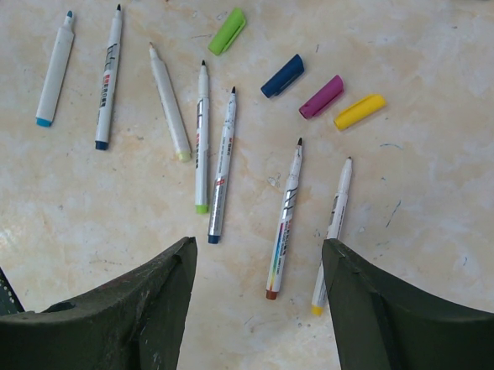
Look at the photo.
Are you pointing at the yellow cap near (x=370, y=104) closely enough that the miss is under 5 cm? True or false?
Answer:
False
Are you pointing at the blue cap near (x=294, y=68) closely enough that the miss is under 1 cm? True or false?
Answer:
False
State the lateral offset of the thin white pen barrel near (x=64, y=39) with respect to the gripper tips. Give it in centimeters.
Answer:
18.6 cm left
How much more forward travel do the fingers need to be level with the yellow cap near (x=370, y=104)? Give it in centimeters.
Answer:
14.5 cm
Robot, how far forward along the approach axis is the blue cap near (x=294, y=68) from your fingertips? Give it in centimeters.
Answer:
17.6 cm
